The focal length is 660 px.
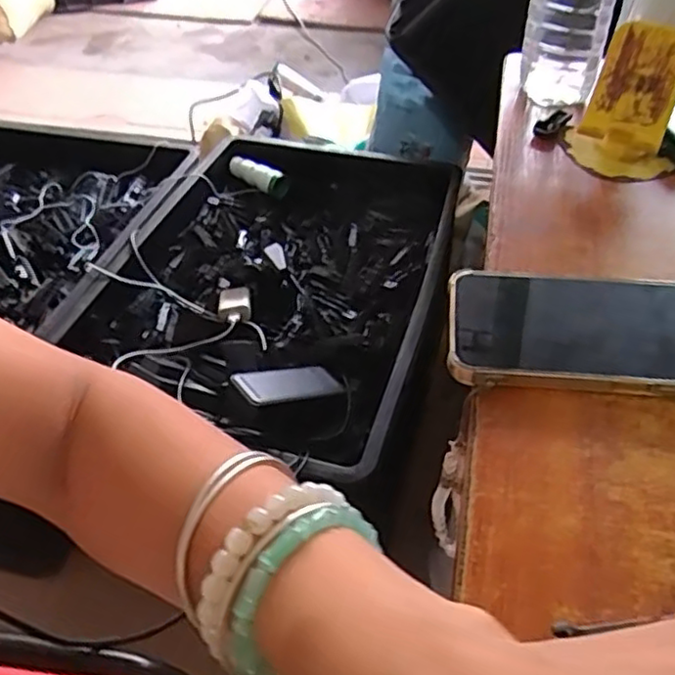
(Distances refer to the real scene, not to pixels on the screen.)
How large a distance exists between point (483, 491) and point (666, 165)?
0.330m

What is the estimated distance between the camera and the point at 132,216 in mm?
1011

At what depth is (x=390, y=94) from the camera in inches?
43.45

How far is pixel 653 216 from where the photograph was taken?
1.489ft

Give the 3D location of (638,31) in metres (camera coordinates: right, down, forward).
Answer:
(0.221, -0.224, 0.450)

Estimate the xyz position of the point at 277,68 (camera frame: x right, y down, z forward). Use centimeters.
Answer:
(-13.1, -58.4, 138.9)

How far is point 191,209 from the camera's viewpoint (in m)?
1.019

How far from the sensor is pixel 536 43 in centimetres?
54.2

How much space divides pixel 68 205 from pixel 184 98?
1.076 metres

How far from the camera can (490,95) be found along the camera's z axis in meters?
0.878

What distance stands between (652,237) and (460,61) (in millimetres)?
564

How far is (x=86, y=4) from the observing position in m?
2.432

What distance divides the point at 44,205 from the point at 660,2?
0.908 metres

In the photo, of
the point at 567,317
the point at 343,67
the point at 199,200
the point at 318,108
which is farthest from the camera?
the point at 343,67

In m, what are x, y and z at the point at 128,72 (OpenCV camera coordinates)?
(-0.668, -0.848, 2.074)

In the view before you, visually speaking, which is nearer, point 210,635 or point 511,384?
point 210,635

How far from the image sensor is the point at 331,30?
92.32 inches

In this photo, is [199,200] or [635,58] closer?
[635,58]

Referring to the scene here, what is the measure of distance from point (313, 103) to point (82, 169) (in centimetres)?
49.7

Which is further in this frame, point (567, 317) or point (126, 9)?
point (126, 9)

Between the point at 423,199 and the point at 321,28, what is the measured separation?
1.723 m

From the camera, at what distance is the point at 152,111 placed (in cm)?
202.7

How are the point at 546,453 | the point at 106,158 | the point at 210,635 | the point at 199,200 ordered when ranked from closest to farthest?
1. the point at 210,635
2. the point at 546,453
3. the point at 199,200
4. the point at 106,158
